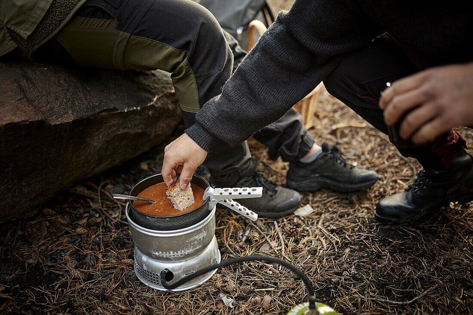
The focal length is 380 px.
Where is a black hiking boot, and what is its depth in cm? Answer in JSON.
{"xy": [329, 173], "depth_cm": 122.4}
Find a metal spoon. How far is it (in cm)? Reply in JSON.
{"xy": [132, 198], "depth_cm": 88.7}
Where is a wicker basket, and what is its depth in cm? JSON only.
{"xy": [303, 103], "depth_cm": 139.9}
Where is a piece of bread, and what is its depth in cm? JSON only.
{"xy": [180, 196], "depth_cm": 88.0}
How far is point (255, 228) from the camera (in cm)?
110.6
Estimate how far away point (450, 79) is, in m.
0.589
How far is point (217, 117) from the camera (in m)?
0.823
